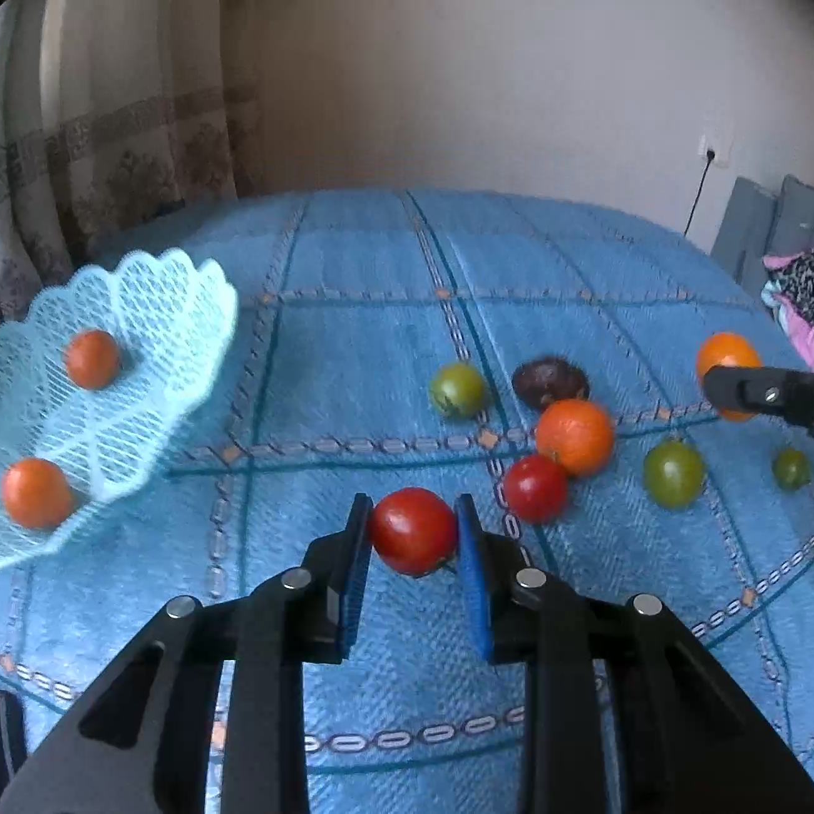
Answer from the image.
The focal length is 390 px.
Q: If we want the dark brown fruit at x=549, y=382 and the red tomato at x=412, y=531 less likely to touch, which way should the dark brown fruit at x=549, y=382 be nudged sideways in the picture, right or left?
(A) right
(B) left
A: (A) right
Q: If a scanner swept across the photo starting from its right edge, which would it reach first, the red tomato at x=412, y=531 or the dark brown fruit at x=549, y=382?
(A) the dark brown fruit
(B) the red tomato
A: (A) the dark brown fruit
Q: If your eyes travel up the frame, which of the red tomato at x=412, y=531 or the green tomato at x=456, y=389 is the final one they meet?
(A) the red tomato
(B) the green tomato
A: (B) the green tomato
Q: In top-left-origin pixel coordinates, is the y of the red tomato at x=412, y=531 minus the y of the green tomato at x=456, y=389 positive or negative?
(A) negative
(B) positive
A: (B) positive
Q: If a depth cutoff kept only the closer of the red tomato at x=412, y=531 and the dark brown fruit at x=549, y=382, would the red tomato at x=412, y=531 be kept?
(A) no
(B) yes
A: (B) yes
